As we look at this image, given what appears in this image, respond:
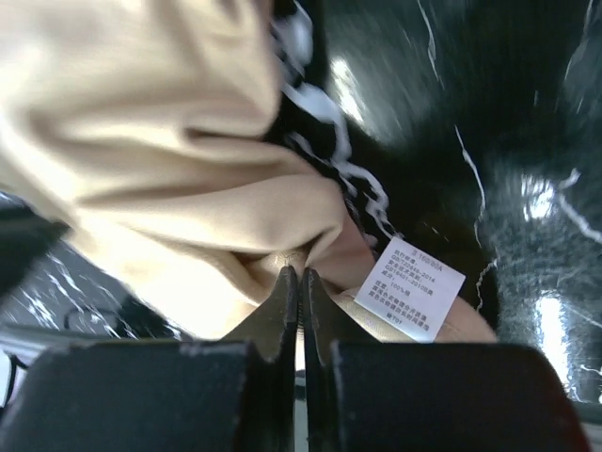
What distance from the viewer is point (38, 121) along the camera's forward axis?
162 mm

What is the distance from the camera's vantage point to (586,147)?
0.414 ft

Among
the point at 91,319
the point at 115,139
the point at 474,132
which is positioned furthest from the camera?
the point at 91,319

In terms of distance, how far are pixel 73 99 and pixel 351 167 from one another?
126mm

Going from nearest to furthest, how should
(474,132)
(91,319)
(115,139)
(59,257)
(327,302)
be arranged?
(327,302) → (474,132) → (115,139) → (59,257) → (91,319)

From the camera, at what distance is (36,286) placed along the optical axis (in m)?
0.427

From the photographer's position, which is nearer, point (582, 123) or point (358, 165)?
point (582, 123)

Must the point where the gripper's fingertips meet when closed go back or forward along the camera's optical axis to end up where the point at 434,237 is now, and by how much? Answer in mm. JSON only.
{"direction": "forward", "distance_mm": 21}

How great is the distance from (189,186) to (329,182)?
0.206ft

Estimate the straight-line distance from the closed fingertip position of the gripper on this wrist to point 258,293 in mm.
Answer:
28

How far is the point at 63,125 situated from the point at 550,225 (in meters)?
0.211

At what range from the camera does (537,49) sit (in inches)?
4.66

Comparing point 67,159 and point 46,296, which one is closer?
point 67,159

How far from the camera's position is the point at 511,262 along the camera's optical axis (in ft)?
0.523

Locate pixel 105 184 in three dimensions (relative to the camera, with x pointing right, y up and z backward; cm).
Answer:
(-9.0, 2.1, -16.5)

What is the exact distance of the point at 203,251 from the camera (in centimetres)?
16.6

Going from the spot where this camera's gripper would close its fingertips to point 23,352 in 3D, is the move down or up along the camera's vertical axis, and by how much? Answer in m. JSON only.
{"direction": "down", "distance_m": 0.158}

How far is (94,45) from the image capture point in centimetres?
15.3

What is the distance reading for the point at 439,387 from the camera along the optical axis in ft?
0.104

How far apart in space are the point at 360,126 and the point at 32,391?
14.7 centimetres

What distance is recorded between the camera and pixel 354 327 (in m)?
0.088

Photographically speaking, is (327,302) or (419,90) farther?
(419,90)

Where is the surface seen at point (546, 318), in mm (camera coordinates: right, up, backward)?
(110, -40, -166)

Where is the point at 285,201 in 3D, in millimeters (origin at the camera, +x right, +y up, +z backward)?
(-8, 12, -156)

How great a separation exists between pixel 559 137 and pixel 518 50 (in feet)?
0.110

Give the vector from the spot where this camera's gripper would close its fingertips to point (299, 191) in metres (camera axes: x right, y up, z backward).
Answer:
(0.000, 0.036, -0.009)

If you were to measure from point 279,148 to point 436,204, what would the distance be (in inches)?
2.93
